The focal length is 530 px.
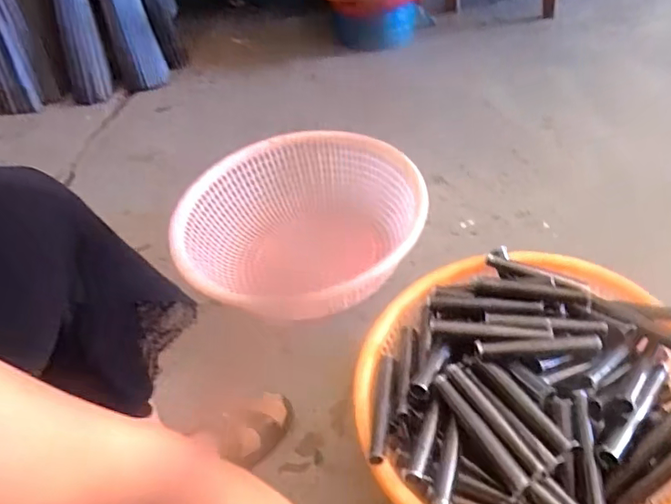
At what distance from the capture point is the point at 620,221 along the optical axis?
92.2 centimetres

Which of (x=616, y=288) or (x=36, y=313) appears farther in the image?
(x=616, y=288)

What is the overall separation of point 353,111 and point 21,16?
81.5 centimetres

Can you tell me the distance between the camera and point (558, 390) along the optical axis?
560mm

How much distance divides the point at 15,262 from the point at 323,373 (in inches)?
18.18

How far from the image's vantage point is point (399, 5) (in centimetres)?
137.1

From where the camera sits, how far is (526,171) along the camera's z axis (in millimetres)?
1038

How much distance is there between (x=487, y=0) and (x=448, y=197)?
910 mm

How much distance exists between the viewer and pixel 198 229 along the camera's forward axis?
3.035 feet

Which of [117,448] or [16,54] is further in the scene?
[16,54]

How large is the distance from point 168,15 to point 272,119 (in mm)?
360

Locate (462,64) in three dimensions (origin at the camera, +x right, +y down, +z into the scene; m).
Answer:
(0.338, -0.486, 1.360)

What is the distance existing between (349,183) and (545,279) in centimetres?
46.2

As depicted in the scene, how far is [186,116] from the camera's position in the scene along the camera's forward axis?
56.86 inches

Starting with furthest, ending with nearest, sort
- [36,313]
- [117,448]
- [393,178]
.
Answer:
[393,178] → [36,313] → [117,448]

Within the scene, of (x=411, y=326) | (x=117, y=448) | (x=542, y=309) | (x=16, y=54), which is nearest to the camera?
(x=117, y=448)

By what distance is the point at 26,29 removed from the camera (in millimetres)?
1427

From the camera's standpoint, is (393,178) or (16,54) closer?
(393,178)

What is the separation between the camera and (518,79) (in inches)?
49.57

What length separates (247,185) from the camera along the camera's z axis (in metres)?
1.004

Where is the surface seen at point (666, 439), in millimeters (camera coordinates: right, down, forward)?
(344, 195, 493)

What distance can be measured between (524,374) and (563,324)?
0.096 meters

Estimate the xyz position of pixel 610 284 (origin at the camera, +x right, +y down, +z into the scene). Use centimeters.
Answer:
(37.5, 4.4, 66.8)
